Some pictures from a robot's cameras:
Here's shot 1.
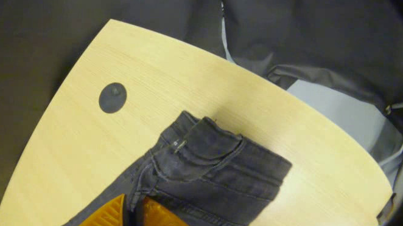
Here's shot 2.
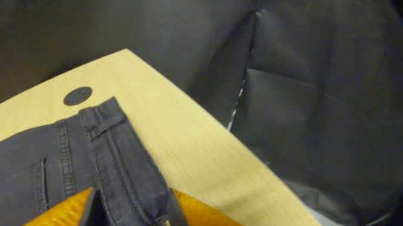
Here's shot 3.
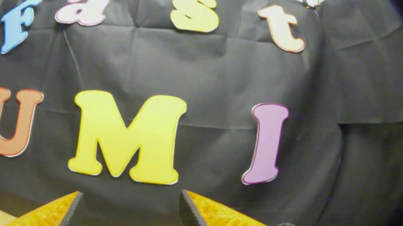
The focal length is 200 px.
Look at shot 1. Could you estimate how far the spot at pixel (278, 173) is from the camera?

roughly 21.5 centimetres

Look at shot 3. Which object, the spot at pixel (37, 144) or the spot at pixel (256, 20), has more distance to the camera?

the spot at pixel (256, 20)

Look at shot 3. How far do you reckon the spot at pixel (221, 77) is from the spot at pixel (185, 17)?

roughly 30.8 centimetres

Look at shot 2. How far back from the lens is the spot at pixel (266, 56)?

roughly 59.0 centimetres

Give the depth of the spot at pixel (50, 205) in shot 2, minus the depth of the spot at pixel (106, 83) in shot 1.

-19.4 centimetres

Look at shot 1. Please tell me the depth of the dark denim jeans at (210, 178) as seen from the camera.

roughly 20.0 centimetres

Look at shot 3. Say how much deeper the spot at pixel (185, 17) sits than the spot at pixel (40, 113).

roughly 22.6 centimetres

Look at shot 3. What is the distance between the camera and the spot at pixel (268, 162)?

roughly 66.4 centimetres

